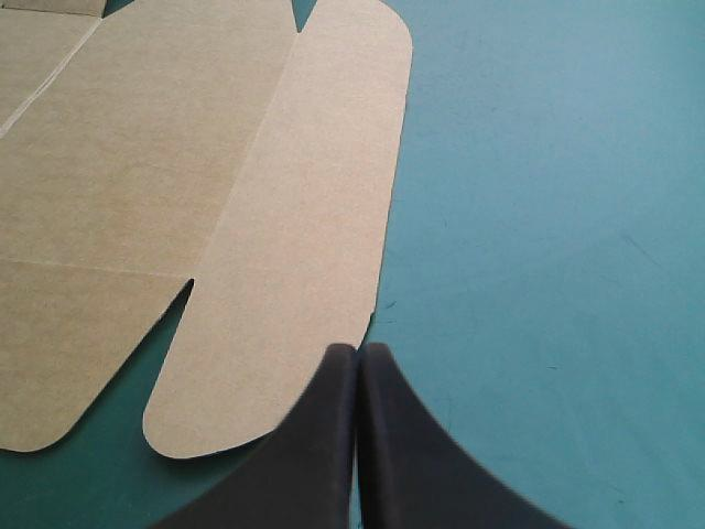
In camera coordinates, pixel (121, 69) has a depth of 44.4 cm.
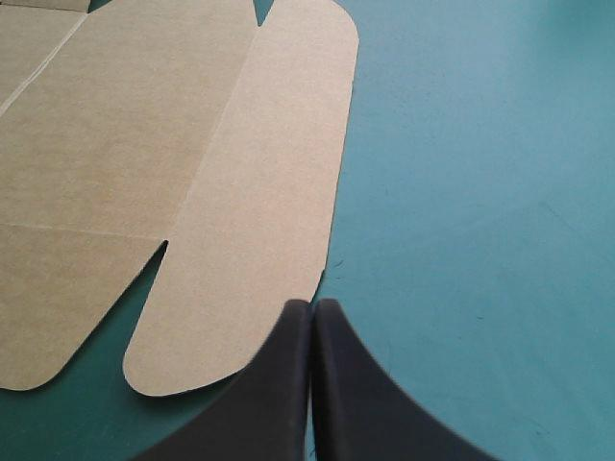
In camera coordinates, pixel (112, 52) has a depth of 45.1 cm.
